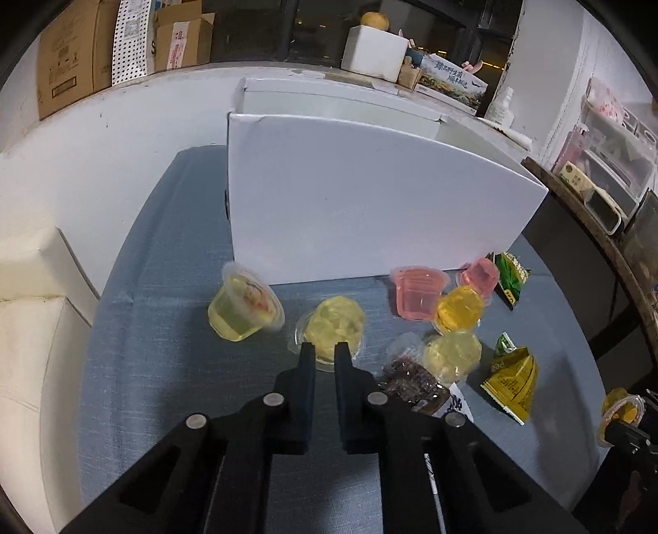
In this image, which is closer: the orange cup seen at column 459, row 308 or the yellow packet seen at column 512, row 384?
=> The yellow packet is the nearer one.
Has the pale yellow cup seen at column 333, row 325 got more than 6.3 cm of space between it and the camera?
=> yes
please estimate depth for point column 152, row 210
(Unit: cm)
=> About 21.2 cm.
